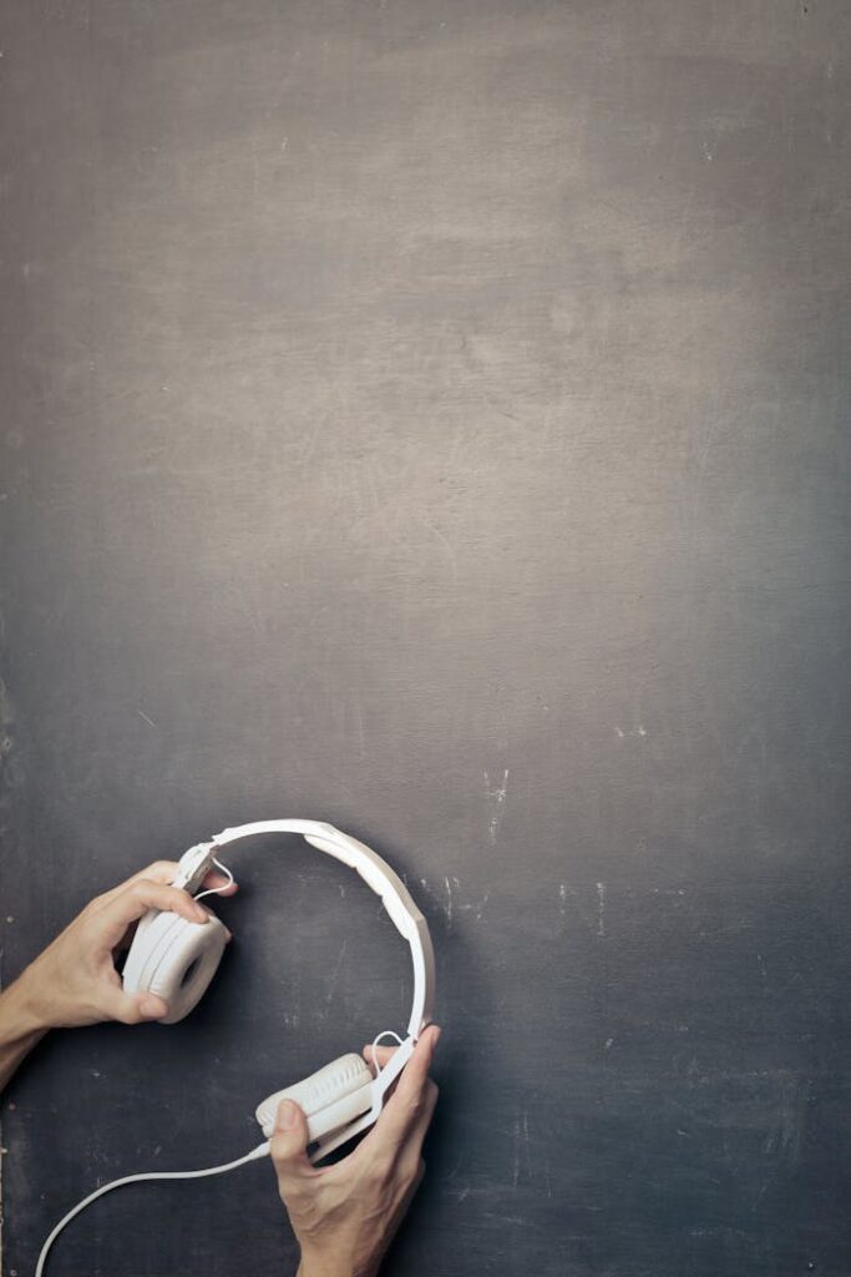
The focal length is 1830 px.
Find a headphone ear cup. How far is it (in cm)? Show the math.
Location: (325, 1098)
Endpoints: (261, 1124), (371, 1078)
Size in pixels = sqrt((371 - 261)^2 + (1124 - 1078)^2) = 119 px
True size ≈ 7.6 cm
Depth = focal length * true size / size in pixels = 1830 * 7.6 / 119 = 116.9 cm
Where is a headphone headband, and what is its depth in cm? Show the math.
Location: (365, 871)
Endpoints: (234, 826), (431, 950)
Size in pixels = sqrt((431 - 234)^2 + (950 - 826)^2) = 233 px
True size ≈ 14.8 cm
Depth = focal length * true size / size in pixels = 1830 * 14.8 / 233 = 116.2 cm
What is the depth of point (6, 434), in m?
1.31
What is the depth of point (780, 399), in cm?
120.7
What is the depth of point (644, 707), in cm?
121.5
